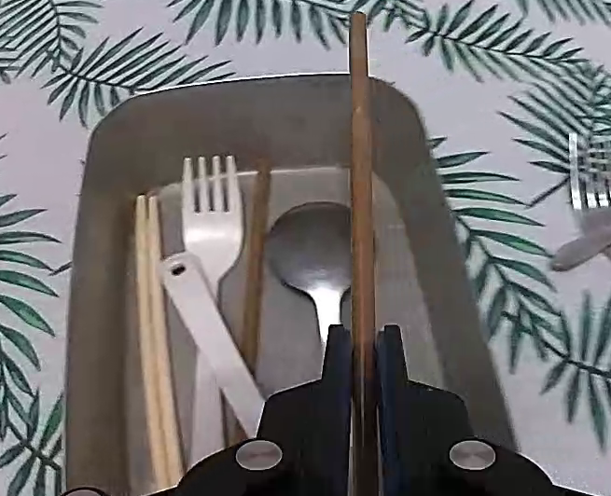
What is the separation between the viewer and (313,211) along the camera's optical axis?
24.0 cm

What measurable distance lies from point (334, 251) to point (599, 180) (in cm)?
14.0

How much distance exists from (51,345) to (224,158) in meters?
0.108

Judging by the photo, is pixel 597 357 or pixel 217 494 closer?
pixel 217 494

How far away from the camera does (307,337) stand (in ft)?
0.704

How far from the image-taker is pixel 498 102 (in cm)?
28.4

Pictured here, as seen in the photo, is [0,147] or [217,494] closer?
[217,494]

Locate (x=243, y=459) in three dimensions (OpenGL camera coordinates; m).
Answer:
(-0.010, -0.031, -0.081)

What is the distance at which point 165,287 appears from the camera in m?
0.211

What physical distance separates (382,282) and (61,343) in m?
0.133

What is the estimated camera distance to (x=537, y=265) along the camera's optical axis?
231mm

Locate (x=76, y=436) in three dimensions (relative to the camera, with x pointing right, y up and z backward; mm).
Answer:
(-66, -54, -148)

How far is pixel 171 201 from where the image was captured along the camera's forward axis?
246 mm

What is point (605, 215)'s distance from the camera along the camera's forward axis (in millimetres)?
244

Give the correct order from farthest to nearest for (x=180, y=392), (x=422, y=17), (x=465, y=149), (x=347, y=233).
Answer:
(x=422, y=17) > (x=465, y=149) > (x=347, y=233) > (x=180, y=392)

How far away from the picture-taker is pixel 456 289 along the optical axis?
18.2 centimetres

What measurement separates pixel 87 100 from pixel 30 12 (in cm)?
11.7

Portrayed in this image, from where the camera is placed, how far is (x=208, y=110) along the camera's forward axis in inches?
8.66

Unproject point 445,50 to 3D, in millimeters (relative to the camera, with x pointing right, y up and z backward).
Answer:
(79, 112, -306)

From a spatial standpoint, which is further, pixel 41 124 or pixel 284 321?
pixel 41 124

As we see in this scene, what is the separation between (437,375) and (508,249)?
2.68 inches

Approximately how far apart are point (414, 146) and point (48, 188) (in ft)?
0.566

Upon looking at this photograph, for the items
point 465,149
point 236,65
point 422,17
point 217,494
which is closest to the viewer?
point 217,494
